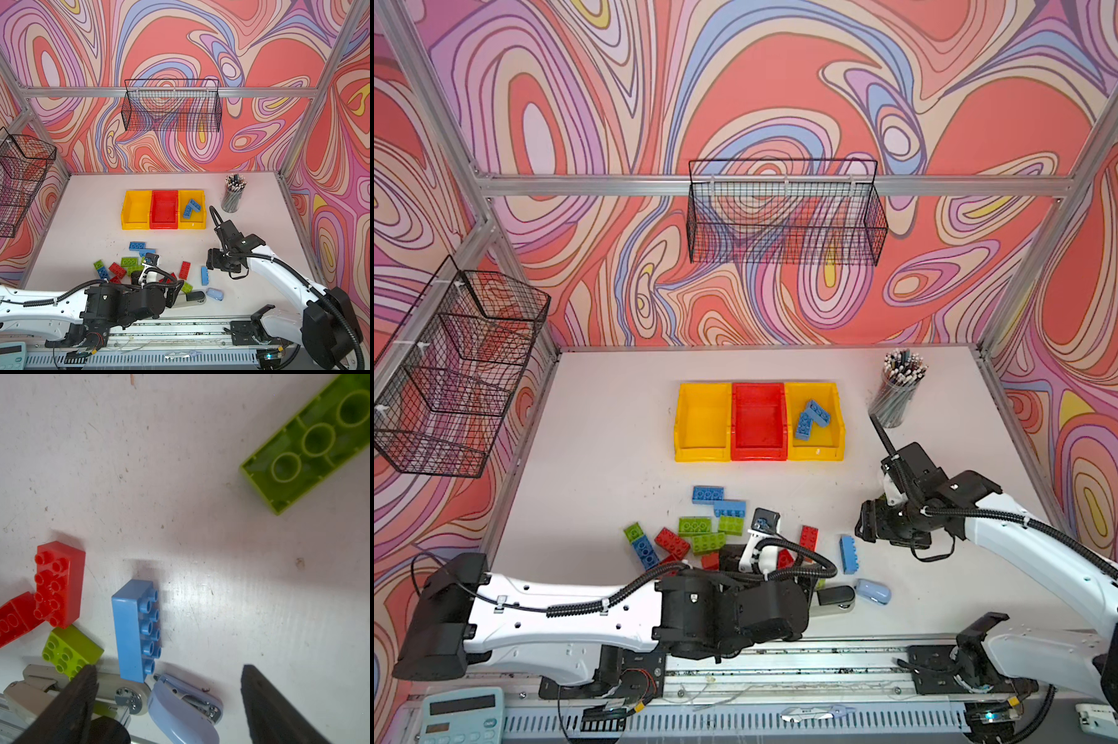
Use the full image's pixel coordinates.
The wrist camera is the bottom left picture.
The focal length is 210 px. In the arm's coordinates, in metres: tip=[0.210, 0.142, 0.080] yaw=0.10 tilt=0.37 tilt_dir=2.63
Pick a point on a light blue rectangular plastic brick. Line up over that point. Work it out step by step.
Light blue rectangular plastic brick: pixel (134, 630)
Going straight down, the gripper lands at: (193, 603)
Gap right in the picture ~ -0.035 m
Gap up in the picture ~ -0.010 m
Picture right, in the arm's axes = (cos(yaw), sin(yaw)) = (cos(0.10), sin(0.10)) = (0.995, 0.100)
Picture up, in the arm's axes = (-sin(yaw), cos(yaw)) = (-0.100, 0.995)
Move = gap right * picture right + gap up * picture up = -0.035 * (0.995, 0.100) + (-0.010) * (-0.100, 0.995) = (-0.034, -0.013) m
Goal = tip + move = (0.210, 0.142) + (-0.034, -0.013) = (0.176, 0.129) m
Length of the move = sqrt((-0.034)**2 + (-0.013)**2) = 0.036 m
Already lined up (within 0.02 m)? 0.036 >= 0.02, so no
